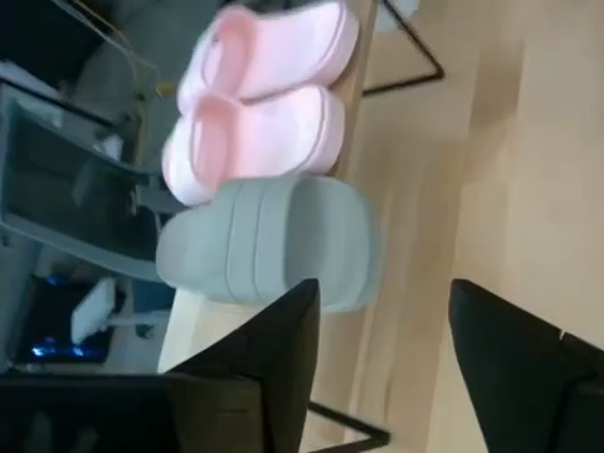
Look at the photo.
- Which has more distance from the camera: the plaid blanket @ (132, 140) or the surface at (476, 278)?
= Not found
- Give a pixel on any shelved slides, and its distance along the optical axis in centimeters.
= (269, 239), 28.5 cm
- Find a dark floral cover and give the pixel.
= No dark floral cover in view
